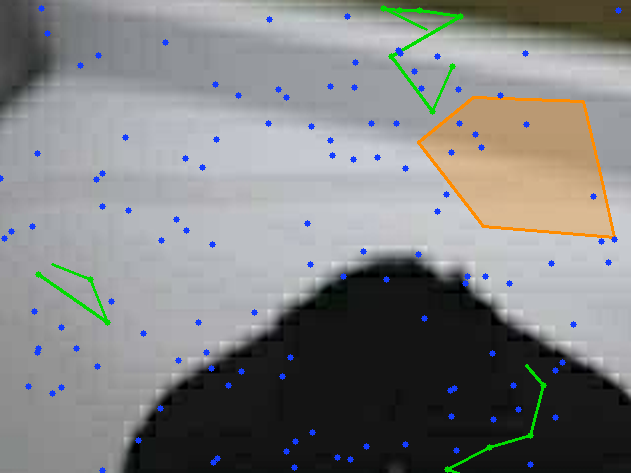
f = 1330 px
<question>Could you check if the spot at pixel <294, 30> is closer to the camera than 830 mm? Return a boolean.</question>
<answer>False</answer>
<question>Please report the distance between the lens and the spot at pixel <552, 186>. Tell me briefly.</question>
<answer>About 1131 mm from the camera.</answer>
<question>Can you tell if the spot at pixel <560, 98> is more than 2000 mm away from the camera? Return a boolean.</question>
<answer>False</answer>
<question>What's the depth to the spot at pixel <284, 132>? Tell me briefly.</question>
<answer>1250 mm.</answer>
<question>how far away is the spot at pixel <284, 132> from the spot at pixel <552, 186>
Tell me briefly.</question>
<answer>Roughly 266 mm in a straight line.</answer>
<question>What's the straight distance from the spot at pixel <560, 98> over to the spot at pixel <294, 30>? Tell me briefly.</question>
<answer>Estimated: 247 mm.</answer>
